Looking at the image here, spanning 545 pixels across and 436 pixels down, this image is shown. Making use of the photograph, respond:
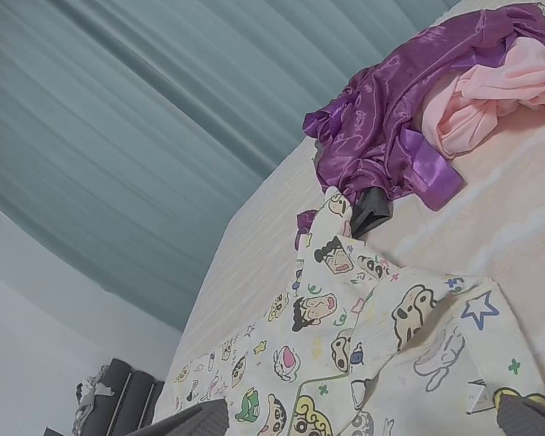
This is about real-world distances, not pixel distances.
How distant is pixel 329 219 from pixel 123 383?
2168 millimetres

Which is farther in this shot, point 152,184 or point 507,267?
point 152,184

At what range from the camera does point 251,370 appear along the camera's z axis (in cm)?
34.7

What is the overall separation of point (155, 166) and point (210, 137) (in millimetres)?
387

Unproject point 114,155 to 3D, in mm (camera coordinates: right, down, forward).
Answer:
(-953, -379, 1730)

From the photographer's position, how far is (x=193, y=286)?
2.18 meters

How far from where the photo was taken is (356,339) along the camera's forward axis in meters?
0.21

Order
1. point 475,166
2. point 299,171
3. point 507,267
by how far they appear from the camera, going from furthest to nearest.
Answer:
point 299,171, point 475,166, point 507,267

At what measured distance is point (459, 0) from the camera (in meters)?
1.08

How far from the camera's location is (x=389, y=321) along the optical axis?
0.19 m

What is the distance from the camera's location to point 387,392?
0.16 meters

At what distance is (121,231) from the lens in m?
1.99

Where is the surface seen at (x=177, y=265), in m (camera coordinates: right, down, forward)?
(-0.680, 0.325, 2.095)

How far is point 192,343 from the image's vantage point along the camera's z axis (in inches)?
28.59

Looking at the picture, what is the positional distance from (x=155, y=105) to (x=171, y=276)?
1.17 metres

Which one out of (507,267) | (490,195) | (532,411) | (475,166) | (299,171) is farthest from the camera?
(299,171)

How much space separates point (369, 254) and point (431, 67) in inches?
7.80

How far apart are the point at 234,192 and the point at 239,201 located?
67 mm

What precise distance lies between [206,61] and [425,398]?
161.2 centimetres

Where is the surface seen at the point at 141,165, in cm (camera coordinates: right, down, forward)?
(-78.3, -31.6, 174.5)

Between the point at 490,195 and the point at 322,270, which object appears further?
the point at 322,270

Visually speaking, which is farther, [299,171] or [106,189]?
[106,189]

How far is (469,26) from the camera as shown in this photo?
0.737 ft
